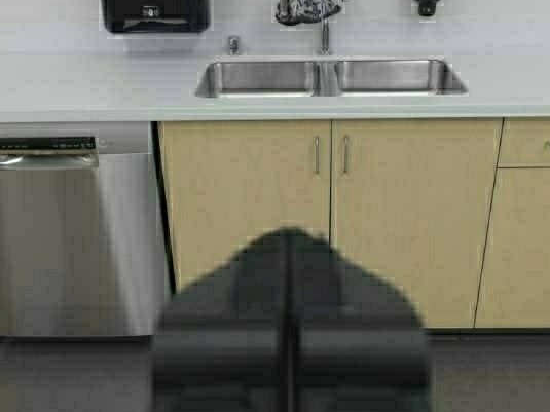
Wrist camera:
Say which is more distant from the camera: point (x=540, y=199) or point (x=309, y=72). Return JSON.
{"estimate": "point (x=309, y=72)"}
What's the z-distance of point (x=105, y=397) from the camera? (Unit: metres) Return JSON.
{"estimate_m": 1.89}
Tell me if point (x=456, y=98) is beyond 3 m from the camera. Return JSON.
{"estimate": false}
How far does the camera sit from point (x=315, y=184)? (Unit: metres) Return JSON.
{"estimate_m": 1.77}
What distance separates point (x=534, y=327) from the camera? (Unit: metres) Return JSON.
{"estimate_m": 1.94}
How far does point (x=540, y=199) sit from point (x=315, y=184)? (Unit: metres) Return JSON.
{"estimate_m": 0.59}
What distance separates point (x=523, y=379) from the camera? (Unit: metres) Return JSON.
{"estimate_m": 1.89}
